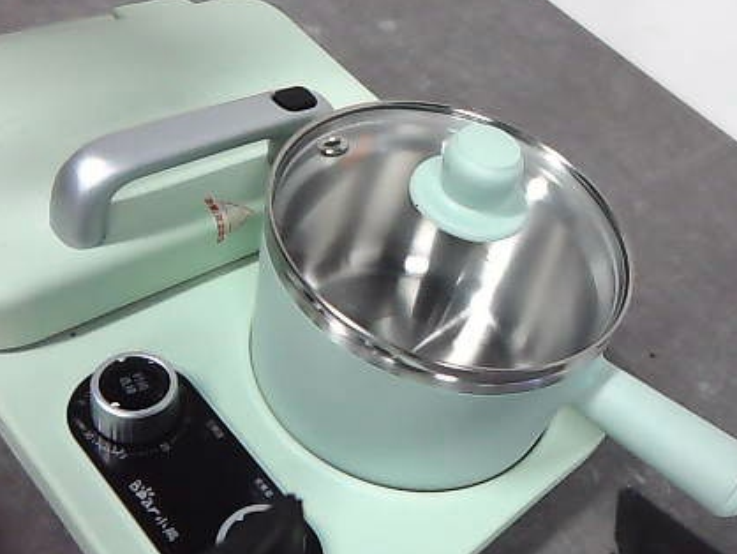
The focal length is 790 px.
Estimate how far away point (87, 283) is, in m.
0.34
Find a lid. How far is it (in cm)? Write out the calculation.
Pixel: (422, 194)
Edge pixels: (271, 196), (627, 298)
Apparent span = √((627 - 271)² + (298 - 196)²) = 370 px
Real span ≈ 15.3 cm
Distance from the camera = focal length · real span / apparent span = 790 · 15.3 / 370 = 32.7 cm
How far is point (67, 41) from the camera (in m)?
0.42
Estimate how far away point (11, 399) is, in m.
0.33
